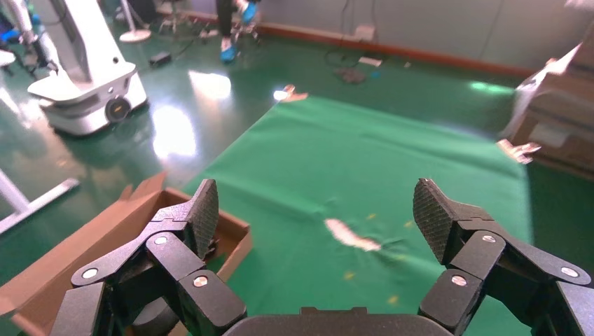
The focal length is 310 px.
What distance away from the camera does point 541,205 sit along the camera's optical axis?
1438 millimetres

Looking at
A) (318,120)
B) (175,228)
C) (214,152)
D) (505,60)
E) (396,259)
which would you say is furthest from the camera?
(505,60)

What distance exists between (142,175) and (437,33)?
2656 mm

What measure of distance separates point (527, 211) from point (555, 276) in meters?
0.56

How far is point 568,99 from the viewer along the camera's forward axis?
4.808 ft

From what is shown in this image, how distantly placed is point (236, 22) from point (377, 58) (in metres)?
1.52

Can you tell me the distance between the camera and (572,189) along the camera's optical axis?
4.963 ft

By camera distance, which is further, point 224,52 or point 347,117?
point 224,52

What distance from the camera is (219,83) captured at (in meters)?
2.59

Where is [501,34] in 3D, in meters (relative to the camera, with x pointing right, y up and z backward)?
(1.670, 1.124, -2.469)

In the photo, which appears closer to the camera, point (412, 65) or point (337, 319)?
point (337, 319)

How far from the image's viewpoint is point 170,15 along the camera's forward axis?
4.01m

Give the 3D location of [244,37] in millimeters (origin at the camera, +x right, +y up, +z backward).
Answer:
(-597, 1517, -3426)

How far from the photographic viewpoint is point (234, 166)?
636mm

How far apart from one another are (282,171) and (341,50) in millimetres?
2769

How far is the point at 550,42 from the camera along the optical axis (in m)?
2.34

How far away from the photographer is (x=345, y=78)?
102.05 inches

